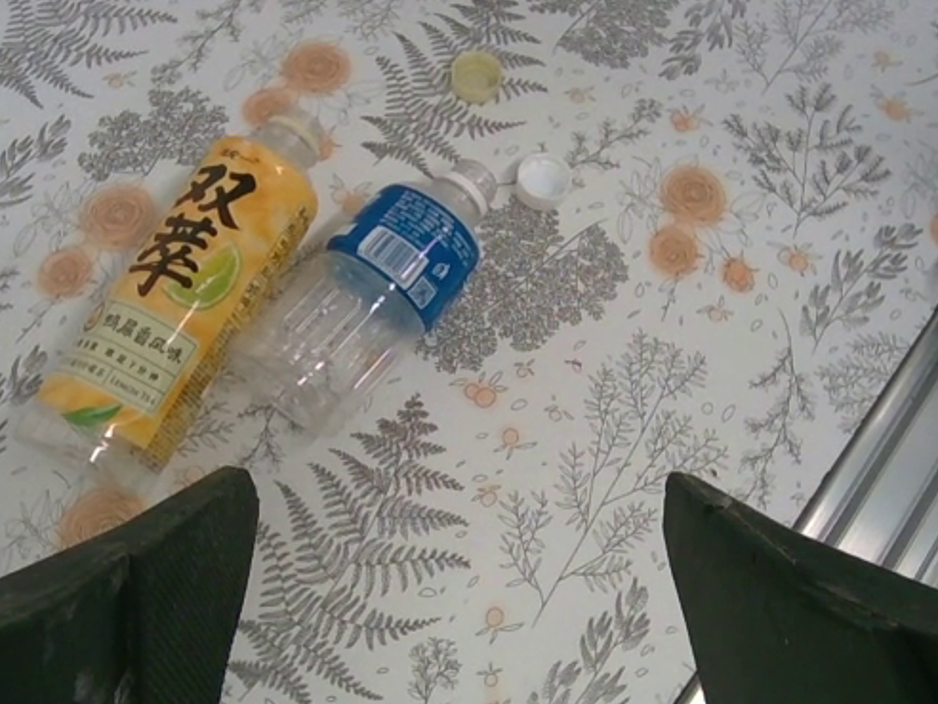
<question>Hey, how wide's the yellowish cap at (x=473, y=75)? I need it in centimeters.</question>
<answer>Maybe 3.3 centimeters.</answer>
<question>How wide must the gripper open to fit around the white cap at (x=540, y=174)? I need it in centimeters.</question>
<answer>My estimate is 3.2 centimeters.</answer>
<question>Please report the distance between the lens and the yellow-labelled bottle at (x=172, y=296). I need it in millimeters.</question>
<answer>The yellow-labelled bottle at (x=172, y=296) sits about 329 millimeters away.</answer>
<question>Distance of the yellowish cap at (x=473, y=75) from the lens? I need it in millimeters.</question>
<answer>It's 455 millimeters away.</answer>
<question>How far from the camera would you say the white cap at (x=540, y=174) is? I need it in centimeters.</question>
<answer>The white cap at (x=540, y=174) sits about 43.1 centimeters away.</answer>
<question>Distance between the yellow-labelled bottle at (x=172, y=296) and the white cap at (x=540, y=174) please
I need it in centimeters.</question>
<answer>Straight line: 21.9 centimeters.</answer>
